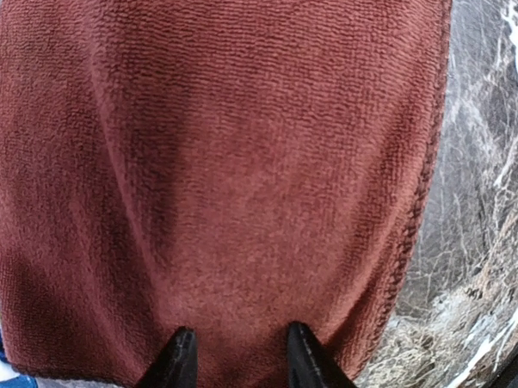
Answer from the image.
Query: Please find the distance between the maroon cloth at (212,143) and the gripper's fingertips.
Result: 67 millimetres from the fingertips.
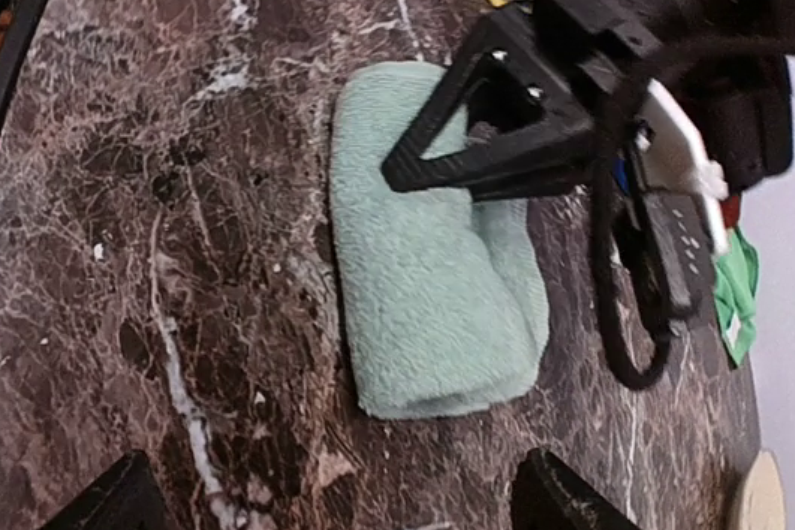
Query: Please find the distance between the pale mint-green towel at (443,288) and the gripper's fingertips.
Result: 86 millimetres from the fingertips.
